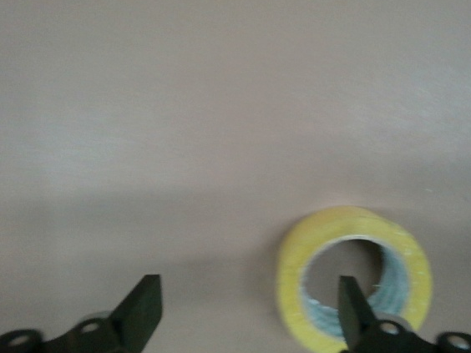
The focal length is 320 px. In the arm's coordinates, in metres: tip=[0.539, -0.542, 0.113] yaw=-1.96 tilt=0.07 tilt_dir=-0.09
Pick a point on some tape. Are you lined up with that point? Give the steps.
Tape: pixel (291, 278)
Where the gripper would land: (260, 244)
Error right in the picture: about 0.023 m
Error up in the picture: about -0.012 m
Picture right, in the arm's axes = (cos(yaw), sin(yaw)) = (cos(-1.96), sin(-1.96)) = (-0.379, -0.925)
Picture up, in the arm's axes = (-sin(yaw), cos(yaw)) = (0.925, -0.379)
Move = error right * picture right + error up * picture up = 0.023 * (-0.379, -0.925) + (-0.012) * (0.925, -0.379) = (-0.020, -0.017) m
Target = tip + move = (0.539, -0.542) + (-0.020, -0.017) = (0.519, -0.559) m
Distance to move = sqrt((-0.020)^2 + (-0.017)^2) = 0.026 m
Lined up (within 0.02 m)? 0.026 >= 0.02, so no
